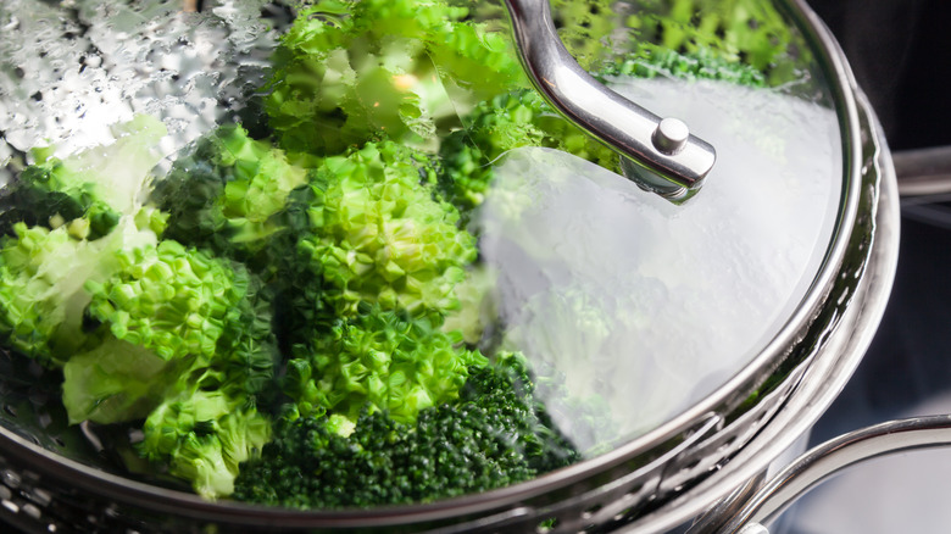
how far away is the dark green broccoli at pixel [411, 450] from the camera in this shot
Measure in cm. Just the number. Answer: 20.8
